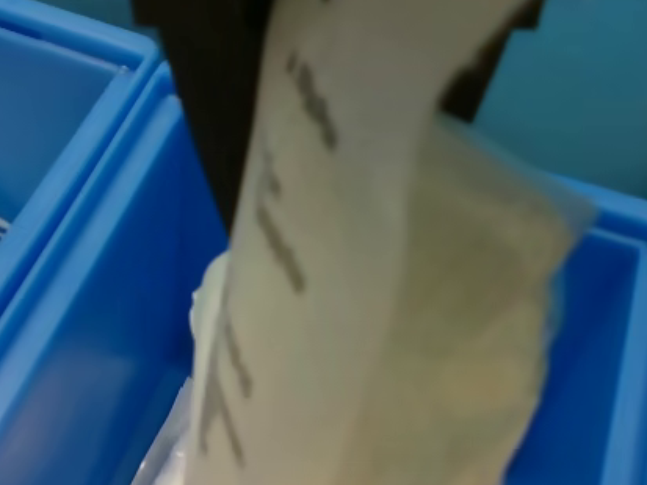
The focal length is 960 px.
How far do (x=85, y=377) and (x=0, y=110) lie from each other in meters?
0.100

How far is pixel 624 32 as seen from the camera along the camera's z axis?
1.306 feet

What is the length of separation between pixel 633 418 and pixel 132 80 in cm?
15.6

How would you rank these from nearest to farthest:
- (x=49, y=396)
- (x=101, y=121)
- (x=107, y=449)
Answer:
(x=49, y=396)
(x=101, y=121)
(x=107, y=449)

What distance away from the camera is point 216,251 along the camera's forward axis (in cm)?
31.0

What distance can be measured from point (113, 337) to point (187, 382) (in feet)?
0.259

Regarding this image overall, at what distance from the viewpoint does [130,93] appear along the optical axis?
10.43 inches

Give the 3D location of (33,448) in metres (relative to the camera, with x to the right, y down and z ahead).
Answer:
(-0.071, 0.050, 0.233)

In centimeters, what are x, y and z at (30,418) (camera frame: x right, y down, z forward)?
(-6.9, 4.2, 22.5)

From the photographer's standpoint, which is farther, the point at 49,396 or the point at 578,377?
the point at 578,377

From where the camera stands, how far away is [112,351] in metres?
0.271

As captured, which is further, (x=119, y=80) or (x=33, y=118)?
(x=33, y=118)

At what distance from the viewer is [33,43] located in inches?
10.93

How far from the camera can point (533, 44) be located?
1.351ft

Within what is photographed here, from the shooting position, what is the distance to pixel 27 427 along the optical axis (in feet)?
0.736

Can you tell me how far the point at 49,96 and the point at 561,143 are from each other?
0.243 meters

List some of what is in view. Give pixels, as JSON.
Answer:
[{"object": "cotton packet", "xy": [376, 290]}]

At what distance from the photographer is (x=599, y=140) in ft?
1.433
